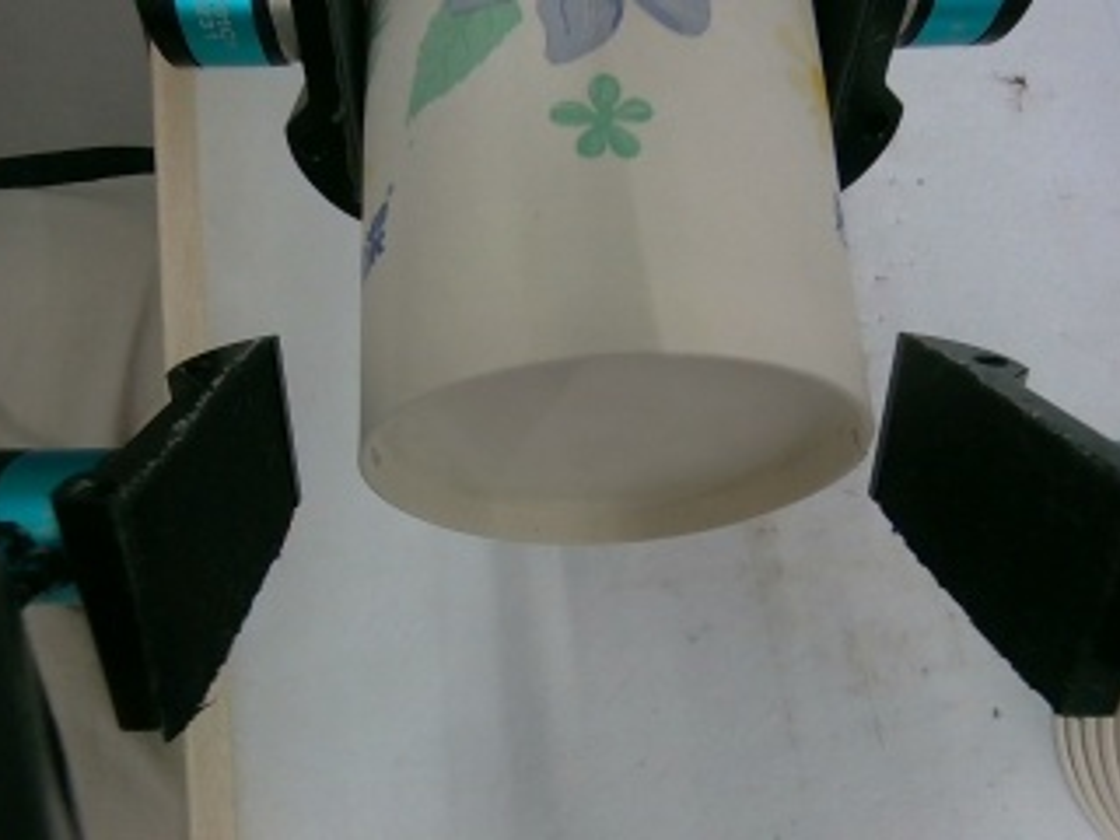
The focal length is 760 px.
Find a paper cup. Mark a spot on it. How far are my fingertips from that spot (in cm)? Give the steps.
Where the fingertips would meet: at (584, 463), depth ≈ 11.2 cm
Paper cup: at (614, 393), depth ≈ 7.0 cm
Ahead = object depth - fingertip depth = 7.0 - 11.2 = -4.2 cm
Right of the fingertips ≈ -0.1 cm
Down from the fingertips ≈ -0.9 cm
Straight-line distance = √(ahead² + right² + down²) = √((-4.2)² + (-0.1)² + (-0.9)²) = 4.3 cm
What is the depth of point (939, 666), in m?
0.200
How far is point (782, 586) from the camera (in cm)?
20.4
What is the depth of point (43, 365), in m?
0.353
